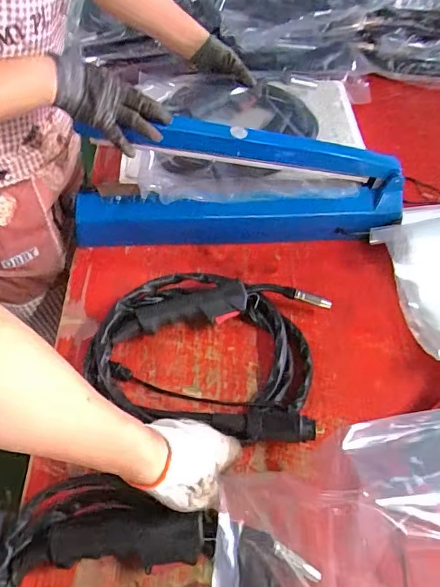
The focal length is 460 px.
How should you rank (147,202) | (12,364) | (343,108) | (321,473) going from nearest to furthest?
(12,364) < (321,473) < (147,202) < (343,108)

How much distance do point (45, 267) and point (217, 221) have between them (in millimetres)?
280

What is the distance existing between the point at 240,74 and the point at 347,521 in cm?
71.0

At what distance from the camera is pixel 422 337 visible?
2.077 ft

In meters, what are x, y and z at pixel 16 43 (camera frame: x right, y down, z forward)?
(-0.224, -0.275, 0.500)

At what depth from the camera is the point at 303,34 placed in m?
0.887

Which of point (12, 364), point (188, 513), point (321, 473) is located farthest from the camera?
point (321, 473)

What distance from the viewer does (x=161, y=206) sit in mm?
696

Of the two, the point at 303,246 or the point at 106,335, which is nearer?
the point at 106,335

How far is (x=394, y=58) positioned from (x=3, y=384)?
103.2 centimetres

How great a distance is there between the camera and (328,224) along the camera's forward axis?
2.409ft

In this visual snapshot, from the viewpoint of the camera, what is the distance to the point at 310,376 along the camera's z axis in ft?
2.023

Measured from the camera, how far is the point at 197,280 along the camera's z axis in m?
0.673

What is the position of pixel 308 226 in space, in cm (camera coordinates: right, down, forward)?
(14.1, -10.7, 73.4)

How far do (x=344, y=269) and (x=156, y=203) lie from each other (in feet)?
1.036

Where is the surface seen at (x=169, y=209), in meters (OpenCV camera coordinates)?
(-0.077, -0.128, 0.698)

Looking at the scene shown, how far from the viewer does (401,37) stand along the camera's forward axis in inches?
37.83

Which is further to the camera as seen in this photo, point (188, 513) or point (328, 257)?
point (328, 257)

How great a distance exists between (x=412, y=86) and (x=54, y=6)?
2.634 feet

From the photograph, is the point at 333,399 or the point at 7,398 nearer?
the point at 7,398

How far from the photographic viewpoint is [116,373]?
0.611m

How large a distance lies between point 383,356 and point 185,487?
347mm

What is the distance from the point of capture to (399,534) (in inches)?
18.56
